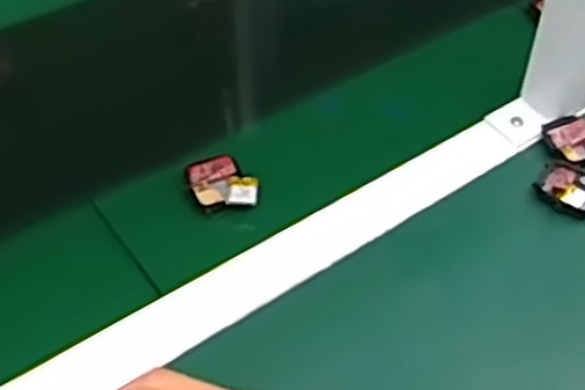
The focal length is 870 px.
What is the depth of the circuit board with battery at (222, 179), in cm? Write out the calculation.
Edges: (187, 182), (259, 182)
Real size: about 5.0 cm
Apparent size = 259 - 187 = 72 px
Distance from the camera = focal length * real size / apparent size = 870 * 5.0 / 72 = 60.4 cm
